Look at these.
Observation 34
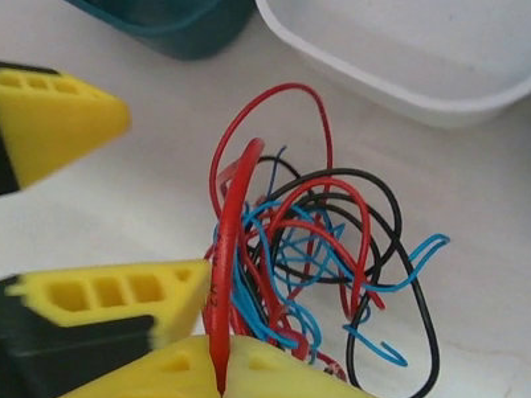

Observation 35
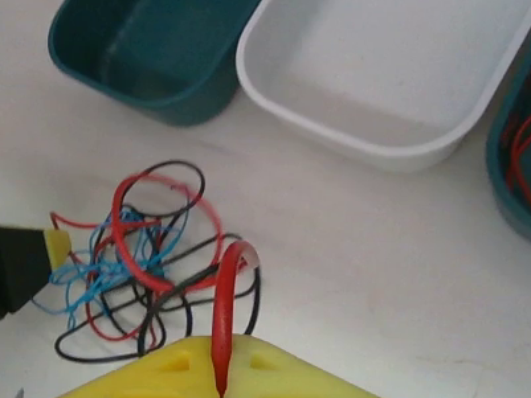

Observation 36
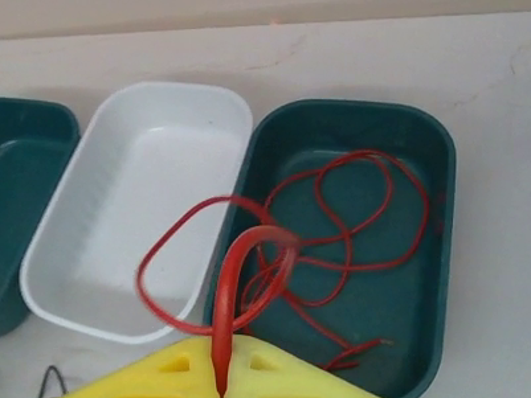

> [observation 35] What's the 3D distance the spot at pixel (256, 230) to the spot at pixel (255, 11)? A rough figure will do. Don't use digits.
sixteen centimetres
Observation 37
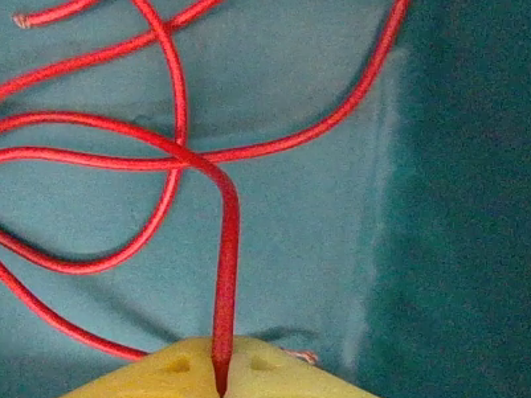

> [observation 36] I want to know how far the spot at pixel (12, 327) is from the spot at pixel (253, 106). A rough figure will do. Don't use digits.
thirty-two centimetres
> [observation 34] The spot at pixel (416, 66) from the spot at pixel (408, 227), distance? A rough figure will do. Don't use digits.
ten centimetres
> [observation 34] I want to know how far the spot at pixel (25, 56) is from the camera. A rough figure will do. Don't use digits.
forty centimetres
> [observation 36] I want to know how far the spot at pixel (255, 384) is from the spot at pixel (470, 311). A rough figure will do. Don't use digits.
thirty-eight centimetres
